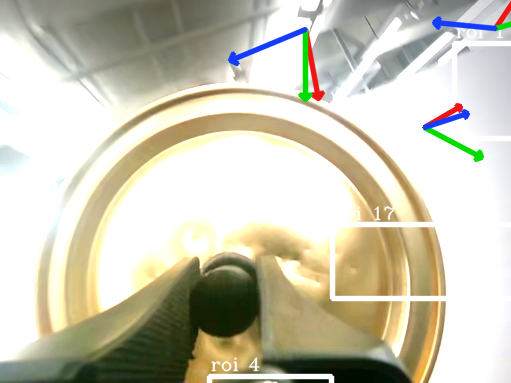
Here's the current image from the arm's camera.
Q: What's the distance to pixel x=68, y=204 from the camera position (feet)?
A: 0.4 ft
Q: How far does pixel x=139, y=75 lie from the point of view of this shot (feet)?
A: 7.3 ft
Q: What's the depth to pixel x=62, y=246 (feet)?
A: 0.4 ft
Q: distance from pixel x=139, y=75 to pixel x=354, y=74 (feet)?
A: 9.3 ft
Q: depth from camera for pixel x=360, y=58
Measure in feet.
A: 13.8 ft
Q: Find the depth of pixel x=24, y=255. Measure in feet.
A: 1.2 ft
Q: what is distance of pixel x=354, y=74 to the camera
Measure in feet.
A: 13.2 ft
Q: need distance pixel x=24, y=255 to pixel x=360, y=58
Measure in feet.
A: 15.0 ft
